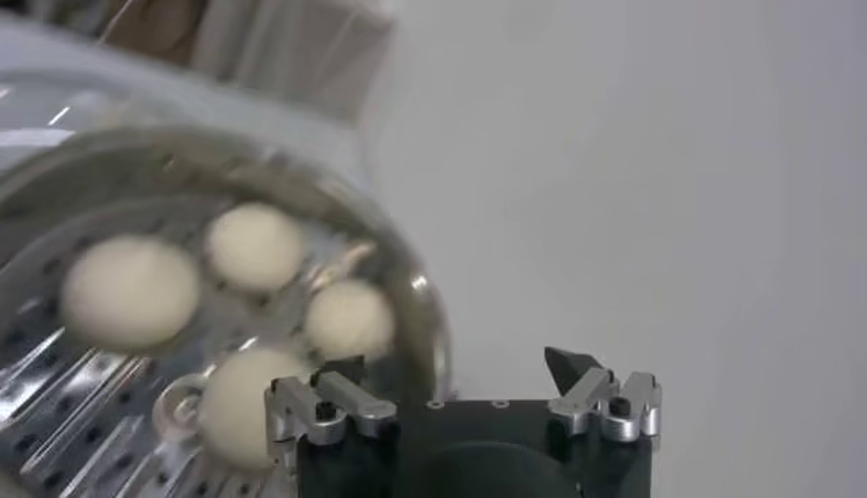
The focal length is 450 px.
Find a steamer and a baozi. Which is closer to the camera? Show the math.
Steamer: at (423, 325), depth ≈ 37.3 cm
Baozi: at (129, 292), depth ≈ 27.4 cm
Depths: 27.4 < 37.3
Closer: baozi
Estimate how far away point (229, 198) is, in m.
0.387
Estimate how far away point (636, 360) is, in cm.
43.9
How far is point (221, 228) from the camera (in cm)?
34.7
